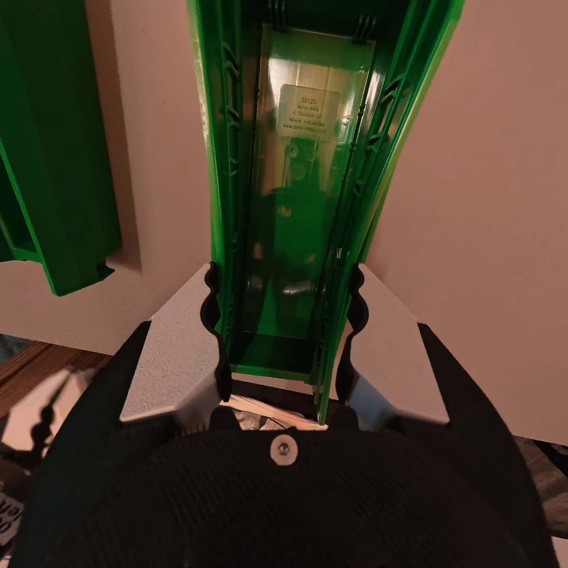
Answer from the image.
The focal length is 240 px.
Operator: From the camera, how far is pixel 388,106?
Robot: From the viewpoint of this photo, pixel 388,106 is 12.5 centimeters away.
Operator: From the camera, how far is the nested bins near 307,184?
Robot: From the viewpoint of this photo, the nested bins near 307,184 is 18.6 centimeters away.
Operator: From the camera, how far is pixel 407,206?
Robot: From the viewpoint of this photo, pixel 407,206 is 23.7 centimeters away.
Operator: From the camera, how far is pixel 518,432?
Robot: From the viewpoint of this photo, pixel 518,432 is 39.4 centimeters away.
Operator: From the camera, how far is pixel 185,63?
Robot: From the viewpoint of this photo, pixel 185,63 is 19.9 centimeters away.
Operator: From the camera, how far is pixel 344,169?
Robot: From the viewpoint of this photo, pixel 344,169 is 18.0 centimeters away.
